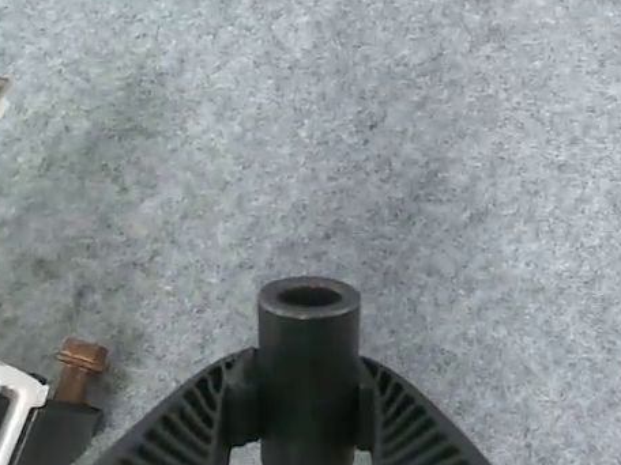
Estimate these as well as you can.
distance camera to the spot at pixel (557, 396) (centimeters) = 22.1
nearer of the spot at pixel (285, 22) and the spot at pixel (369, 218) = spot at pixel (369, 218)
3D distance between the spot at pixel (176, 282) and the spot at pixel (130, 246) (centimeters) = 2.8
